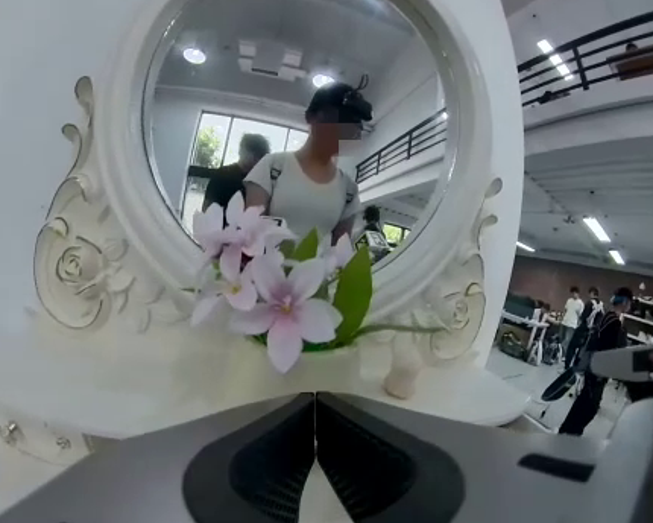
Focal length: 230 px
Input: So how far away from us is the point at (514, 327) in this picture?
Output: 4191 mm.
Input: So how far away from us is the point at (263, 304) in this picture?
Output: 140 mm.
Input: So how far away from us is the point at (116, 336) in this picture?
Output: 204 mm.
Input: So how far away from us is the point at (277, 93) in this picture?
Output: 3277 mm.
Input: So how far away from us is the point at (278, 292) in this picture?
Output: 144 mm.
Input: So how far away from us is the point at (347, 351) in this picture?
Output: 170 mm.
